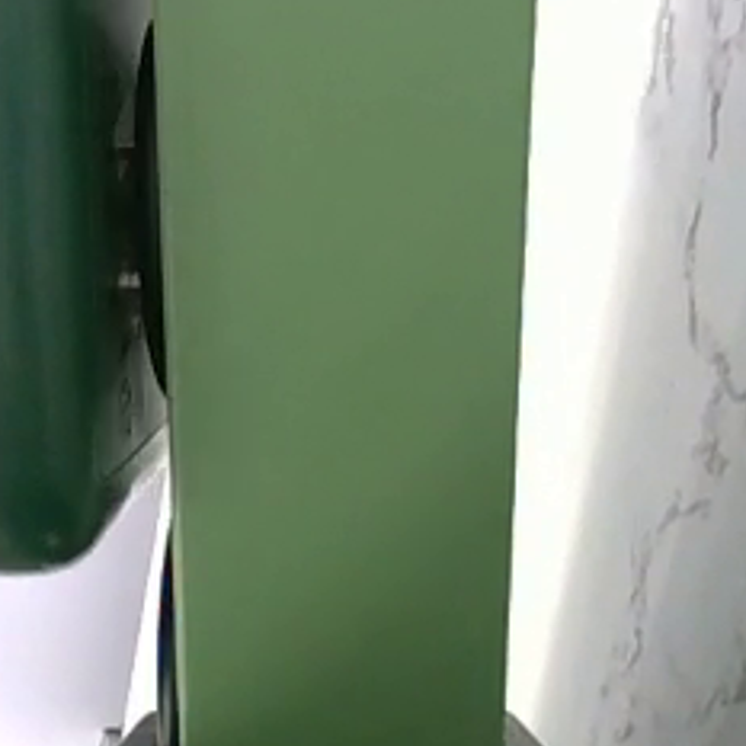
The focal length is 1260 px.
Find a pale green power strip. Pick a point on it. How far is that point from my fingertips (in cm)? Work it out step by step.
Where the fingertips would meet: at (340, 735), depth ≈ 14.9 cm
Pale green power strip: at (347, 270), depth ≈ 9.3 cm
Forward = object depth - fingertip depth = 9.3 - 14.9 = -5.6 cm
Right of the fingertips ≈ 0.1 cm
Down from the fingertips ≈ -4.2 cm
Total distance = sqrt(forward^2 + right^2 + down^2) = sqrt((-5.6)^2 + 0.1^2 + (-4.2)^2) = 7.0 cm
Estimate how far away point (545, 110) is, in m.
0.20
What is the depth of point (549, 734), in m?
0.17
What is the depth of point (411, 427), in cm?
9.8
